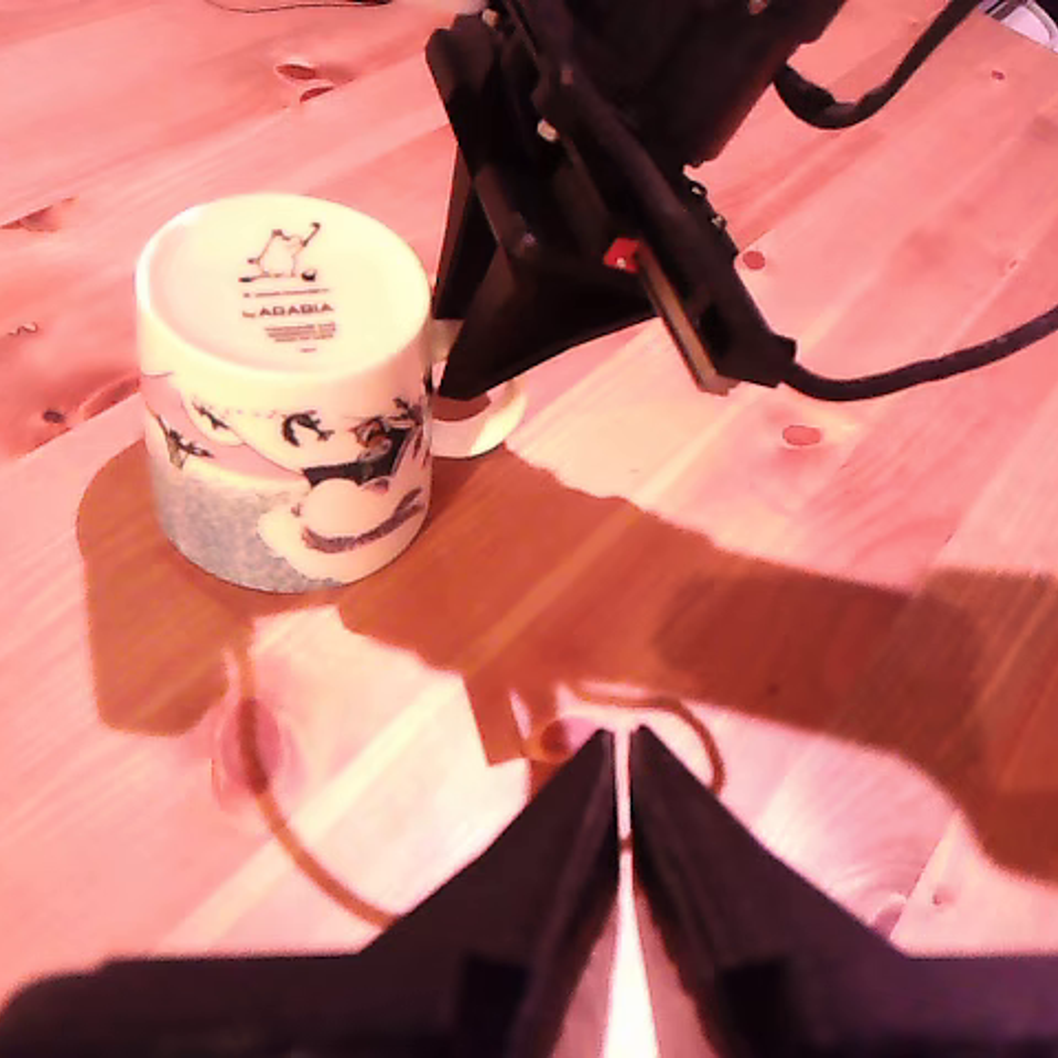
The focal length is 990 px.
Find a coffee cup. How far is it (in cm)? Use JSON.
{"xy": [287, 397], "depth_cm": 24.0}
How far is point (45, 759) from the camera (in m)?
0.25
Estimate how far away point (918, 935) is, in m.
0.27
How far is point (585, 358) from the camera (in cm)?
37.8
